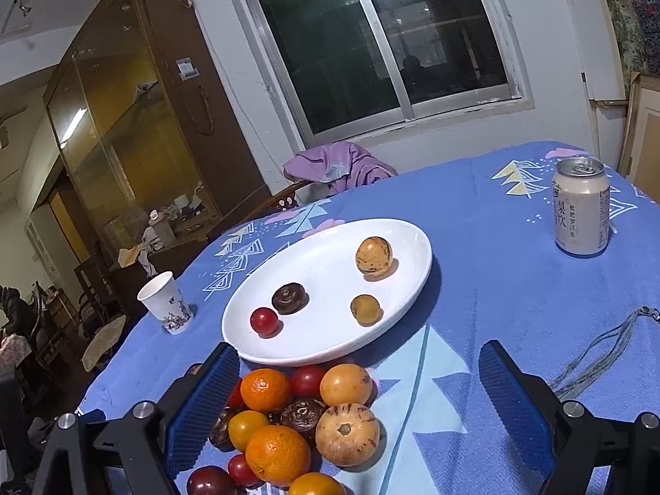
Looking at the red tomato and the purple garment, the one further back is the purple garment.
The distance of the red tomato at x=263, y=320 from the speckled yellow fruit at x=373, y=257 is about 14 cm.
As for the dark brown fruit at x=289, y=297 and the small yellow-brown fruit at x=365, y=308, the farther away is the dark brown fruit.
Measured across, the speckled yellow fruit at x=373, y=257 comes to 4 cm.
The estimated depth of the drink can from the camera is 24 cm.
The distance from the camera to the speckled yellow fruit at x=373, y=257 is 34 cm.
